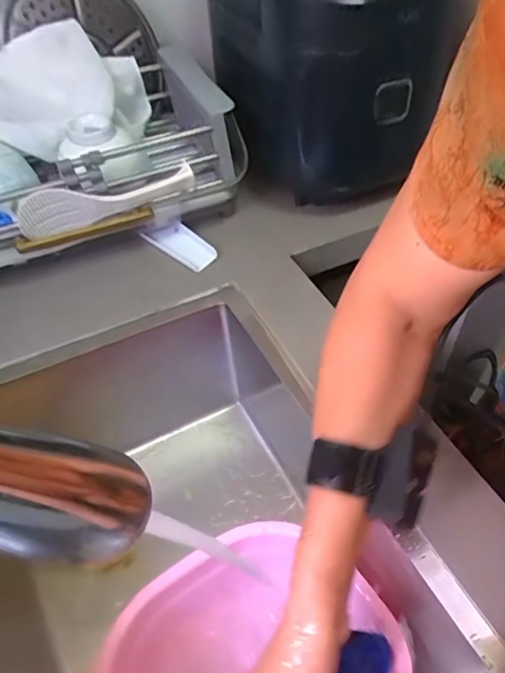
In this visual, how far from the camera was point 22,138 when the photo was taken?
670mm

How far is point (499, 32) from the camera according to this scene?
0.678 feet

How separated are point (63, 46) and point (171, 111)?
0.145 meters

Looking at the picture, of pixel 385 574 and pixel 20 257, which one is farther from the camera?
pixel 20 257

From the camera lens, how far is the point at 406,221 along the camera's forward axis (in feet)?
0.951

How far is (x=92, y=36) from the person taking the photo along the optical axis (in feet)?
2.645

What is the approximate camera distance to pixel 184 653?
455 millimetres

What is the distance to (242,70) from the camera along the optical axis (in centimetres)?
77.6

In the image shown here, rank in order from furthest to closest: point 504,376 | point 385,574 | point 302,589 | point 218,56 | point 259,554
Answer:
point 218,56, point 259,554, point 385,574, point 504,376, point 302,589

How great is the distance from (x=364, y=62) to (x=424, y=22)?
8.7cm

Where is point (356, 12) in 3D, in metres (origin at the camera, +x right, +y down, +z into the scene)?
(0.121, -0.324, 0.572)

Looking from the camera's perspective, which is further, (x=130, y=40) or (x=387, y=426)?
(x=130, y=40)

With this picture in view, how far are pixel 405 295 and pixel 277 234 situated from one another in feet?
1.354

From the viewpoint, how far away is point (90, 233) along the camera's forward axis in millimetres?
632

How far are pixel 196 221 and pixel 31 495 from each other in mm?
589

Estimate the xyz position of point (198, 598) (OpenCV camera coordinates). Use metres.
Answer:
(-0.060, 0.298, 0.478)

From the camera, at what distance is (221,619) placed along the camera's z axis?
0.474 metres

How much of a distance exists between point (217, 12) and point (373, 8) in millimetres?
273

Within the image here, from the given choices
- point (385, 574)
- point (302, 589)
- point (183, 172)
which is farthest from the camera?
point (183, 172)

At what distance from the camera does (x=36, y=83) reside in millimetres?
722

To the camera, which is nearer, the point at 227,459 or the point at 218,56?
the point at 227,459

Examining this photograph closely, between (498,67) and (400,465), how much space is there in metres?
0.213

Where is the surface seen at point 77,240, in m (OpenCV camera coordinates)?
(-0.198, -0.096, 0.640)
